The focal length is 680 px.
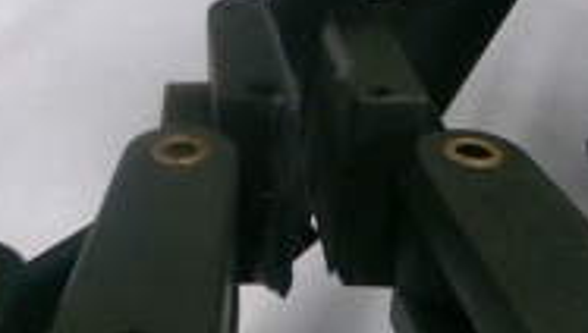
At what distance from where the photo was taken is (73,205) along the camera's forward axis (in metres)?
0.267

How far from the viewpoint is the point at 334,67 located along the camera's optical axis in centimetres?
9.4

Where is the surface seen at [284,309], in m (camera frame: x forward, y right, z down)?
(0.275, -0.004, 0.056)

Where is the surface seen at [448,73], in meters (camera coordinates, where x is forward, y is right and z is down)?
(0.166, 0.037, -0.023)

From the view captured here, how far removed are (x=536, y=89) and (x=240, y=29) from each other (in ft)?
1.100

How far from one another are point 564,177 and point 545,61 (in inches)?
3.35

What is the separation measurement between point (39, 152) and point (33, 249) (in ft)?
0.142

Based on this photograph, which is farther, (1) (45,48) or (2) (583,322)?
(1) (45,48)

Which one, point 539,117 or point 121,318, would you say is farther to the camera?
point 539,117

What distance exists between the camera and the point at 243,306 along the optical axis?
0.271 meters

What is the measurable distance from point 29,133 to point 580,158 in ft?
0.935

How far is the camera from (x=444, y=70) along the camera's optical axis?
0.166 meters

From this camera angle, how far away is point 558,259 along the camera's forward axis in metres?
0.066

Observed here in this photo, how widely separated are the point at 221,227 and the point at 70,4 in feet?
0.928

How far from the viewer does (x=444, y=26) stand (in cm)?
15.8

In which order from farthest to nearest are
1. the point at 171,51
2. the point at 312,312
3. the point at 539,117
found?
1. the point at 539,117
2. the point at 171,51
3. the point at 312,312

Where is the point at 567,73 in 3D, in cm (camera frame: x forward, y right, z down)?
(42.0, 16.4, -5.7)

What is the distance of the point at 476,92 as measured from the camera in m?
0.382

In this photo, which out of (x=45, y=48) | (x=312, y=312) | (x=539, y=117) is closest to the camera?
(x=312, y=312)

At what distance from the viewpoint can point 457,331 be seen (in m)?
0.083

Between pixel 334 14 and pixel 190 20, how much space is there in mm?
246

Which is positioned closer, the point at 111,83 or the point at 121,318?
the point at 121,318

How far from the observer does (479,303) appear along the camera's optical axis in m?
0.067
